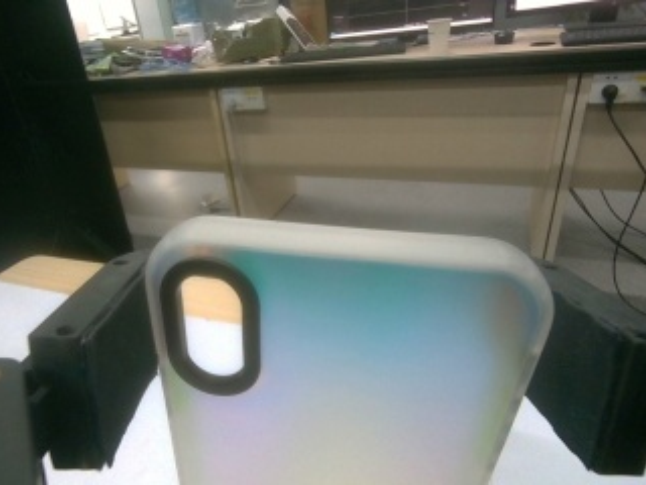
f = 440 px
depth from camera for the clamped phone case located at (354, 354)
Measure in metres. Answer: Approximately 0.078 metres
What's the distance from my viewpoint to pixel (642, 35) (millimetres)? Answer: Approximately 1267 millimetres
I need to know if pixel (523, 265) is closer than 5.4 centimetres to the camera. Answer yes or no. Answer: No
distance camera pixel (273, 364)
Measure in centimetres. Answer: Approximately 8.0 centimetres
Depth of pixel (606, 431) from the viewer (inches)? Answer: Approximately 3.1 inches
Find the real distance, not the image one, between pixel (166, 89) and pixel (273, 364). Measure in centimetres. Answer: Approximately 177.5 centimetres
